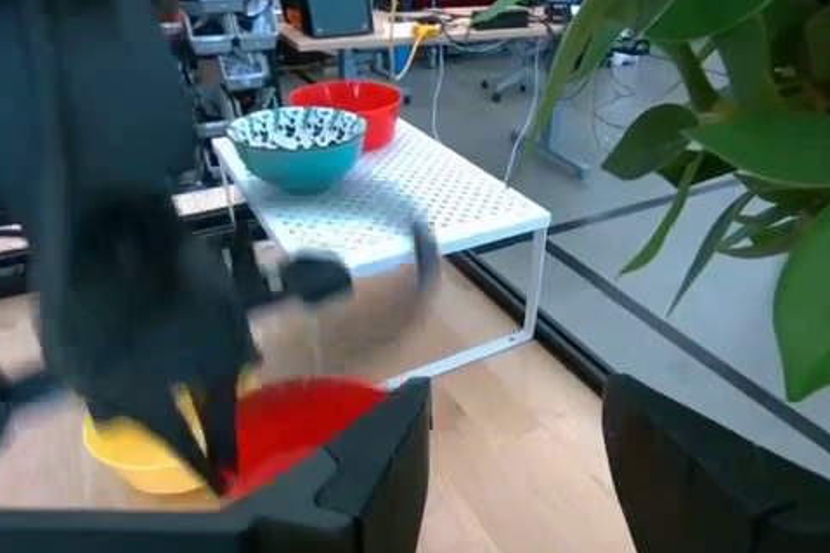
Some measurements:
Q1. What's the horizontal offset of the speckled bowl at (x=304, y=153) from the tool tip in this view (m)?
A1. 0.136 m to the left

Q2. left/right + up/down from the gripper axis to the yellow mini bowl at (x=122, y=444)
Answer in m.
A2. 0.257 m to the left, 0.185 m down

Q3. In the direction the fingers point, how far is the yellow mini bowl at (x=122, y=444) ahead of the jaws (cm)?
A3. approximately 24.7 cm

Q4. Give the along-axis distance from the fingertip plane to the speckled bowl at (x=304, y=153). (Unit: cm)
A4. approximately 36.9 cm

